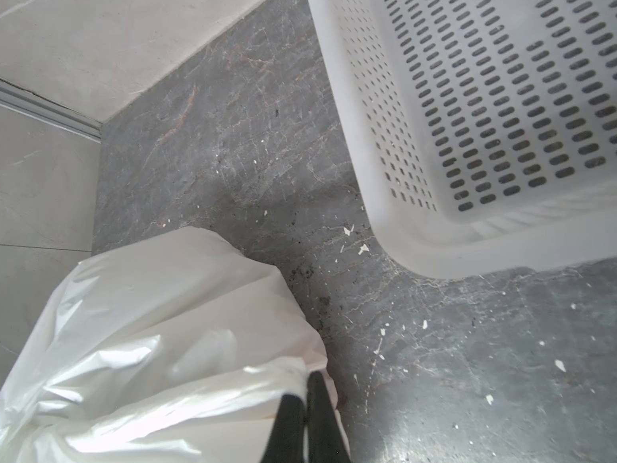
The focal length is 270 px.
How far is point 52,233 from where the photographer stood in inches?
22.69

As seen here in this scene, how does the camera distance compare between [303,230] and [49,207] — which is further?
[49,207]

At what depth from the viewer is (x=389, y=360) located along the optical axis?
9.24 inches

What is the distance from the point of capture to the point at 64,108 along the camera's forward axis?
0.608 meters

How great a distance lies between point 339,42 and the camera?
0.185m

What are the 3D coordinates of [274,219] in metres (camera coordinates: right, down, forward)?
(-0.041, -0.013, 0.321)

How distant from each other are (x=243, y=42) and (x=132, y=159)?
30.6 cm

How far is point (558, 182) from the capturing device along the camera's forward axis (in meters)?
0.187

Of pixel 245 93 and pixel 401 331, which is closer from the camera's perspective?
pixel 401 331

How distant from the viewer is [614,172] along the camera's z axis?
0.568 feet

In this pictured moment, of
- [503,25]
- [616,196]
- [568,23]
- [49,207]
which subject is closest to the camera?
[616,196]

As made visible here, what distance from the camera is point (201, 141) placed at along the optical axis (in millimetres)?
417

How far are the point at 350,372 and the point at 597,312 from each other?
18.5cm

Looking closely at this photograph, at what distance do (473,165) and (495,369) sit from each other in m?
0.148

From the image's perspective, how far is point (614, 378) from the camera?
6.52 inches

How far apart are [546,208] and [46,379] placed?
335 millimetres

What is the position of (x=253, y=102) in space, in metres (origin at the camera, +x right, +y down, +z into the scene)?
(-0.076, -0.164, 0.366)

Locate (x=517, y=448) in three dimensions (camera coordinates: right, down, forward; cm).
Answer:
(14.6, 14.1, 18.5)

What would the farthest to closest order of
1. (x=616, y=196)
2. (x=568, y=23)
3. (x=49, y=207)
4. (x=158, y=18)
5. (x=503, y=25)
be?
(x=49, y=207) > (x=158, y=18) > (x=503, y=25) > (x=568, y=23) > (x=616, y=196)

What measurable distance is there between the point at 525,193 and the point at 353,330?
0.174 meters

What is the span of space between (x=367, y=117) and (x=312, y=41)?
0.704ft

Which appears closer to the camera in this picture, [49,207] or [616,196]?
[616,196]

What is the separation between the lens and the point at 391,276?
9.56 inches
